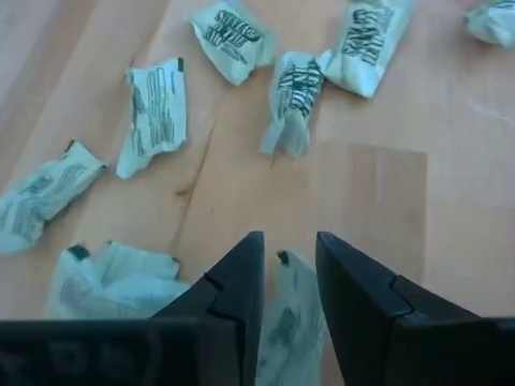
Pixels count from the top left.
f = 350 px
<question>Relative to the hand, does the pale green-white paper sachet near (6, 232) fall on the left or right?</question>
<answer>left</answer>
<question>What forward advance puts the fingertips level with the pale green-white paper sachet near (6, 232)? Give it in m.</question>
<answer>0.026</answer>
